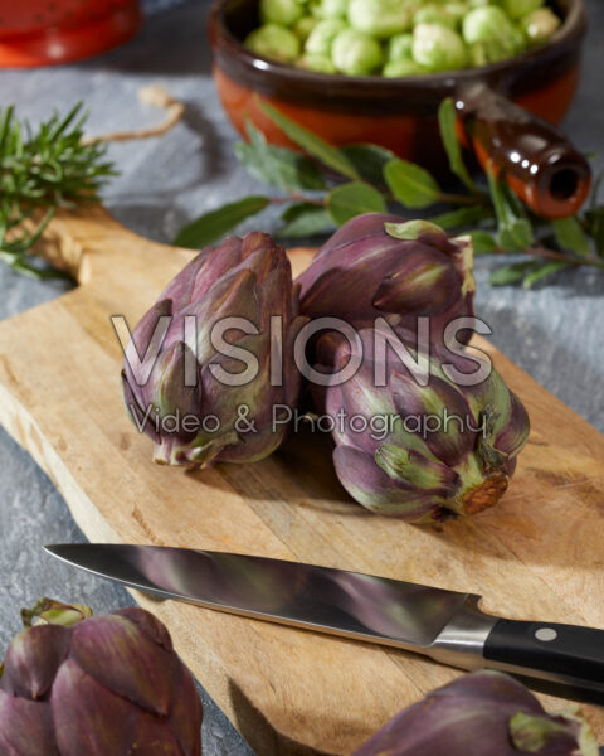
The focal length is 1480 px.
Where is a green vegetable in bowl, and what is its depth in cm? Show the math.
Position in the image: (491, 35)
Edge pixels: (464, 18), (519, 52)
Apparent size = sqrt((519 - 464)^2 + (52 - 18)^2) = 65 px
Physical size ≈ 3.3 cm
Distance = focal length * physical size / apparent size = 1480 * 3.3 / 65 = 75.1 cm
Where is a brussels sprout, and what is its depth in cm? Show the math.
Position in the image: (438, 48)
Edge pixels: (413, 35), (467, 62)
Apparent size = sqrt((467 - 413)^2 + (62 - 35)^2) = 60 px
Physical size ≈ 3.1 cm
Distance = focal length * physical size / apparent size = 1480 * 3.1 / 60 = 76.5 cm
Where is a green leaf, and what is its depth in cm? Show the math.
Position in the image: (311, 143)
Edge pixels: (258, 103), (357, 177)
Apparent size = sqrt((357 - 258)^2 + (177 - 103)^2) = 124 px
Physical size ≈ 6.1 cm
Distance = focal length * physical size / apparent size = 1480 * 6.1 / 124 = 72.8 cm
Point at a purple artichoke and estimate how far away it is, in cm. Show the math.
Position in the image: (482, 725)
Edge pixels: (354, 755), (588, 725)
Apparent size = sqrt((588 - 354)^2 + (755 - 725)^2) = 236 px
Physical size ≈ 7.3 cm
Distance = focal length * physical size / apparent size = 1480 * 7.3 / 236 = 45.8 cm
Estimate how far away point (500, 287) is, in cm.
72.3
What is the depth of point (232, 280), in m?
0.56
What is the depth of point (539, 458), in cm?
59.7
